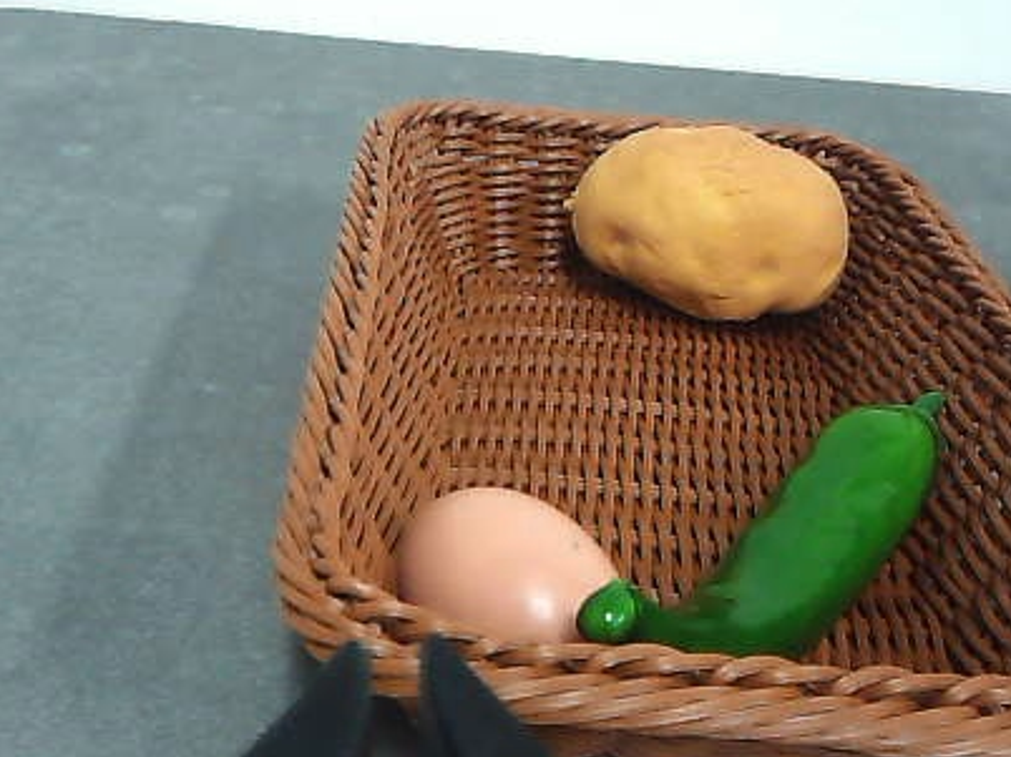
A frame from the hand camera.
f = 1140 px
What would you say the width of the orange-brown potato located at (710, 220) is? In inches, please.
3.6 inches.
Please report the distance between the lens and the green pepper located at (806, 531). In inches, please.
10.8 inches.
I want to know how far the orange-brown potato located at (710, 220) is from the camera. In inches, please.
14.7 inches.
